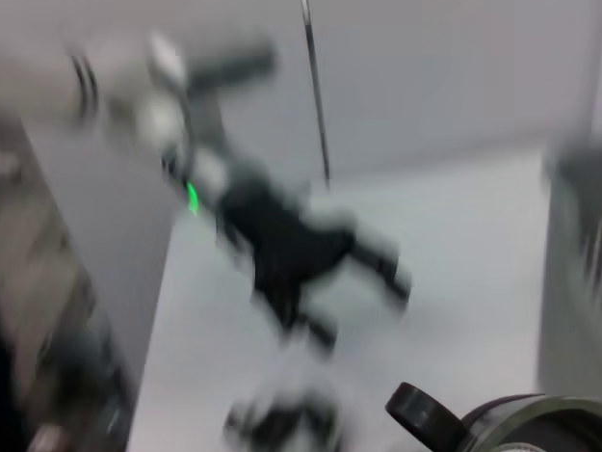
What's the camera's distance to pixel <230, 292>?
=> Roughly 77.6 cm
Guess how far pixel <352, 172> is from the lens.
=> Roughly 93.9 cm
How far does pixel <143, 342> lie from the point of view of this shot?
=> Roughly 106.6 cm
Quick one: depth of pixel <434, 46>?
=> Roughly 84.2 cm
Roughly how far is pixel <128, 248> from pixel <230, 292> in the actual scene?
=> Roughly 27.8 cm
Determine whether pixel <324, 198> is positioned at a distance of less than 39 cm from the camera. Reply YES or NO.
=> NO
